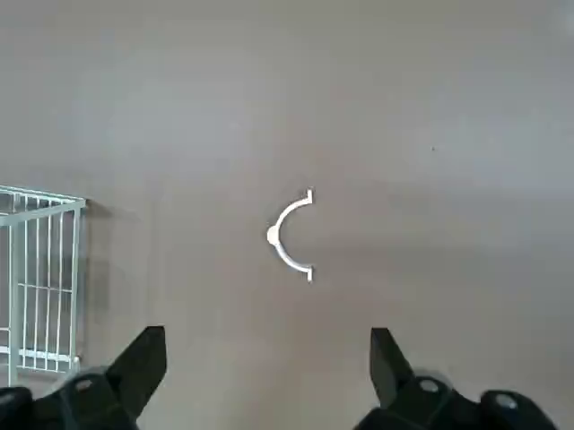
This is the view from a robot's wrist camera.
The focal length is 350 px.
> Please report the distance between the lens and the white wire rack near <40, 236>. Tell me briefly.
The white wire rack near <40, 236> appears at a camera distance of 594 mm.
